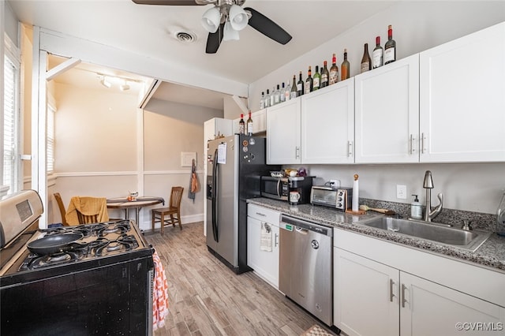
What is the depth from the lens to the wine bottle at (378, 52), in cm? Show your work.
Edges: (378, 36), (376, 68)
Actual size parallel to the image plane ≈ 26.1 cm
Apparent size = √((378 - 376)² + (68 - 36)²) = 32 px
Focal length ≈ 210 px
Depth = focal length × actual size / apparent size = 210 × 26.1 / 32 = 171.3 cm
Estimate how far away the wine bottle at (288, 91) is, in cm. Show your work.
Edges: (288, 79), (287, 101)
Actual size parallel to the image plane ≈ 26.2 cm
Apparent size = √((288 - 287)² + (101 - 79)²) = 22 px
Depth = focal length × actual size / apparent size = 210 × 26.2 / 22 = 250.1 cm
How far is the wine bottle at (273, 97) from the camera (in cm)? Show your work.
Edges: (273, 86), (273, 105)
Actual size parallel to the image plane ≈ 24.8 cm
Apparent size = 105 - 86 = 19 px
Depth = focal length × actual size / apparent size = 210 × 24.8 / 19 = 274.1 cm
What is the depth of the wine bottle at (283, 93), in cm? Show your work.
Edges: (283, 82), (283, 101)
Actual size parallel to the image plane ≈ 25.5 cm
Apparent size = 101 - 82 = 19 px
Depth = focal length × actual size / apparent size = 210 × 25.5 / 19 = 281.8 cm
